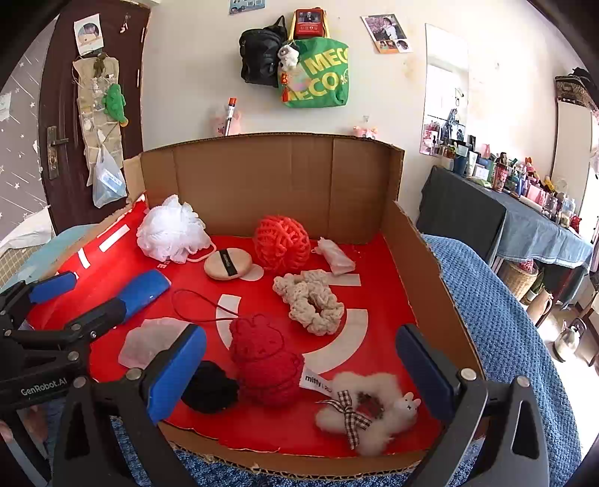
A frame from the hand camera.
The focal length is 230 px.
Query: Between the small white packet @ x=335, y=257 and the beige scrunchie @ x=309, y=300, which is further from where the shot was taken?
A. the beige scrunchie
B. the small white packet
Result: B. the small white packet
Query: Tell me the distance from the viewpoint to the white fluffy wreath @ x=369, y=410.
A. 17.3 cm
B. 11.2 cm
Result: B. 11.2 cm
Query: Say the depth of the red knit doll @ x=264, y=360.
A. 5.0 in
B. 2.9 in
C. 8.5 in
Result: A. 5.0 in
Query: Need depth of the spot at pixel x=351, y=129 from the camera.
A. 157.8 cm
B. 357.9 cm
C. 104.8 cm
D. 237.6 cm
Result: C. 104.8 cm
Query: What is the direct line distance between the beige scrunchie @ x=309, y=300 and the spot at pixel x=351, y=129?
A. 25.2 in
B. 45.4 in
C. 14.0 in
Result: B. 45.4 in
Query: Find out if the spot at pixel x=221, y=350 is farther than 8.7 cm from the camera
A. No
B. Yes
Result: B. Yes
